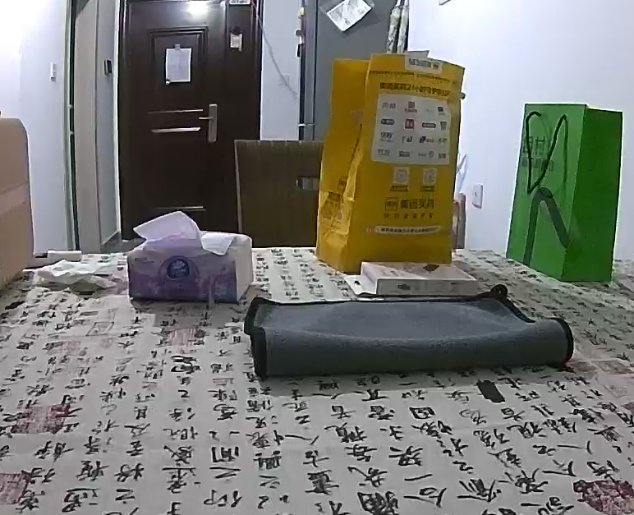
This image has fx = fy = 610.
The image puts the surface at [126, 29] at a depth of 467 centimetres.
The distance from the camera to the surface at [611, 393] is 47 centimetres.
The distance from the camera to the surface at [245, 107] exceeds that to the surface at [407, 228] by 397 centimetres.
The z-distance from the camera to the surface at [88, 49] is 410 centimetres.
